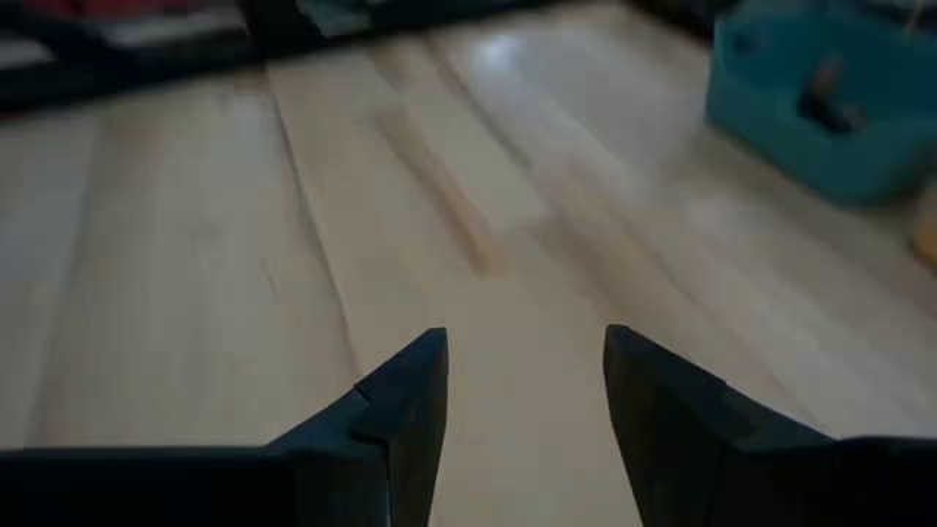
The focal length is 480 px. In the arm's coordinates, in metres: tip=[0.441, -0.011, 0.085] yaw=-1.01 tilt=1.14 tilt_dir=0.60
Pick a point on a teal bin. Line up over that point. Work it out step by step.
Teal bin: at (867, 166)
Where the gripper would land: (518, 495)
Error right in the picture ≈ 0.197 m
Error up in the picture ≈ 0.156 m
Picture right, in the arm's axes = (cos(yaw), sin(yaw)) = (cos(-1.01), sin(-1.01)) = (0.532, -0.847)
Picture up, in the arm's axes = (-sin(yaw), cos(yaw)) = (0.847, 0.532)
Move = error right · picture right + error up · picture up = 0.197 · (0.532, -0.847) + 0.156 · (0.847, 0.532) = (0.237, -0.084) m
Target = tip + move = (0.441, -0.011) + (0.237, -0.084) = (0.678, -0.095) m
Distance to move = √(0.237² + (-0.084)²) = 0.251 m
Lined up before moving (within 0.02 m)? 0.251 ≥ 0.02, so no
